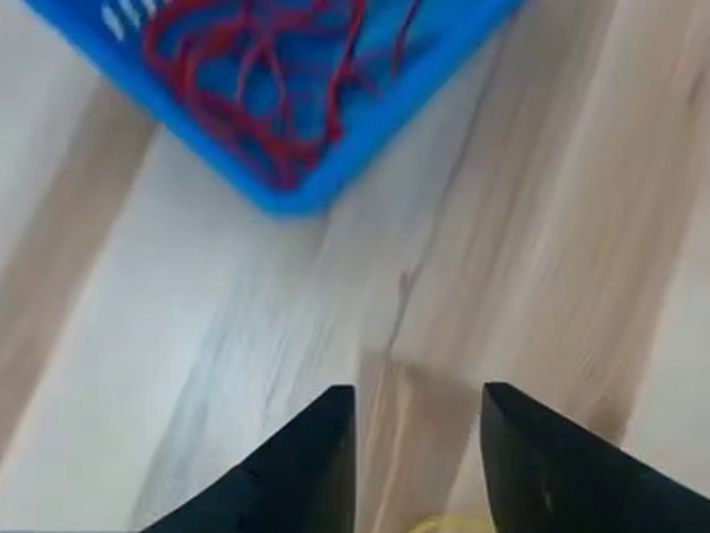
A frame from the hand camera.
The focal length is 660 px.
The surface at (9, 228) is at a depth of 22 cm.
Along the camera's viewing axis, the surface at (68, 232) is 22 cm out.
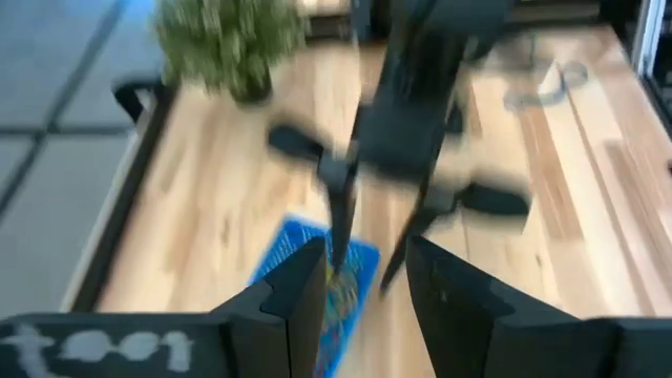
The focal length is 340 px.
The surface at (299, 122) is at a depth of 52 cm.
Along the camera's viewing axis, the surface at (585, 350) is 4 cm out.
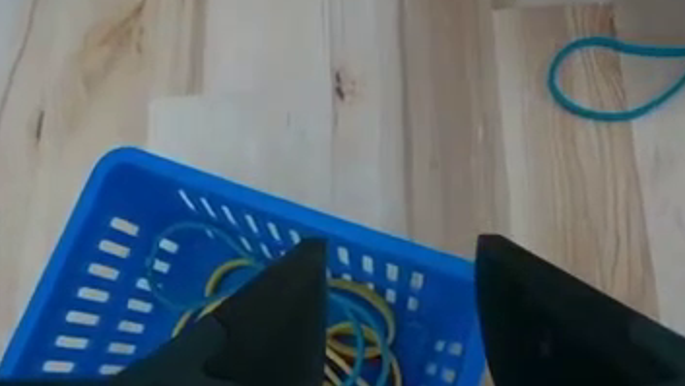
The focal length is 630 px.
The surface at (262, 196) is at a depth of 17 cm.
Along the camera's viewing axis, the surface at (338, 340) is 20 cm out.
